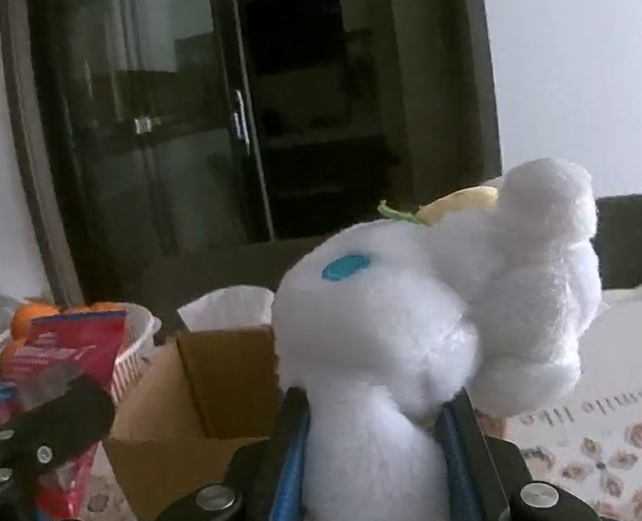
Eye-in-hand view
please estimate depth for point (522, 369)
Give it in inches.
4.5 inches
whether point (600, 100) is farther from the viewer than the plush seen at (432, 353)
yes
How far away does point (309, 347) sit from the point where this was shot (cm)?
11.3 centimetres
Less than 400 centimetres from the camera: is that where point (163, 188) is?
yes
